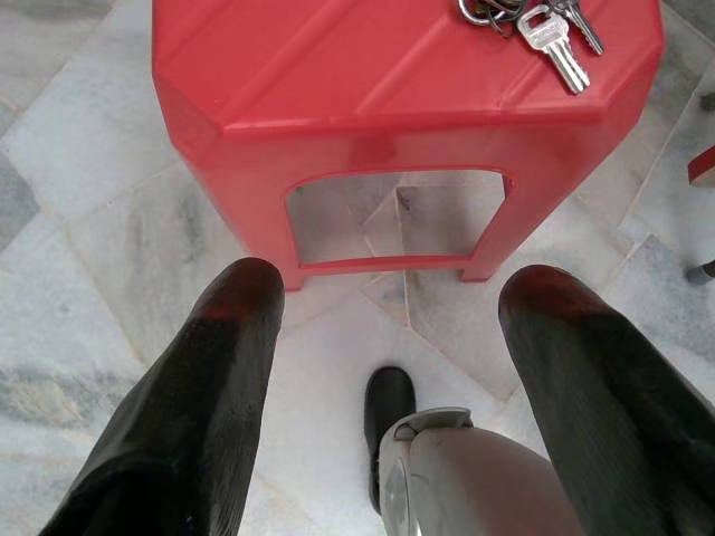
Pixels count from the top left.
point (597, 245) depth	673 millimetres
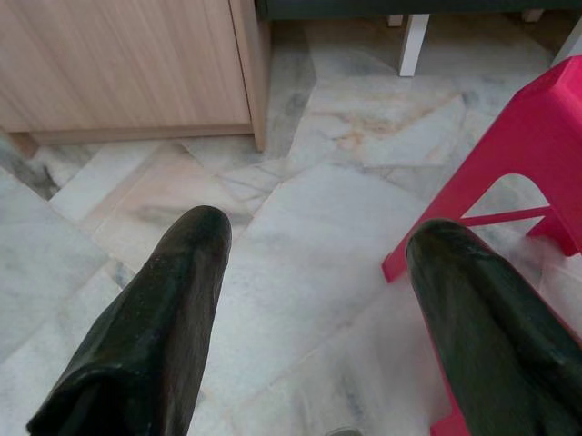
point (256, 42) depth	752 millimetres
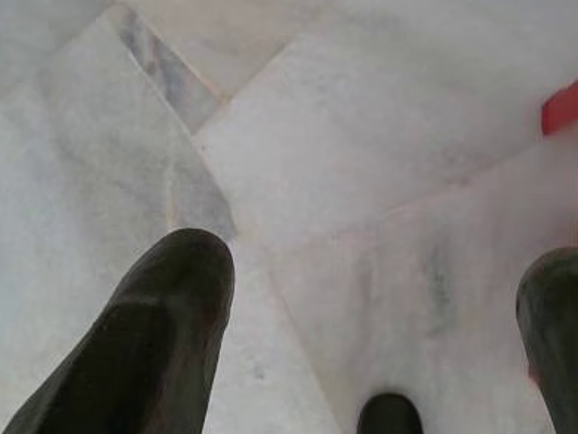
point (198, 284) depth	88 millimetres
